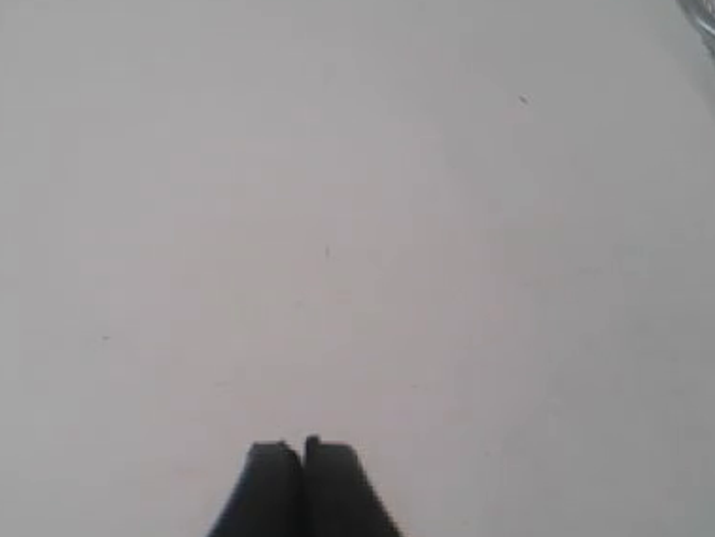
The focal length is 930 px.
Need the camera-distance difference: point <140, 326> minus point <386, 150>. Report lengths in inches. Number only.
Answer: -2.6
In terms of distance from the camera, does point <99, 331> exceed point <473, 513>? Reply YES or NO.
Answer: YES
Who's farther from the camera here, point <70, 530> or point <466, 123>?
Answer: point <466, 123>
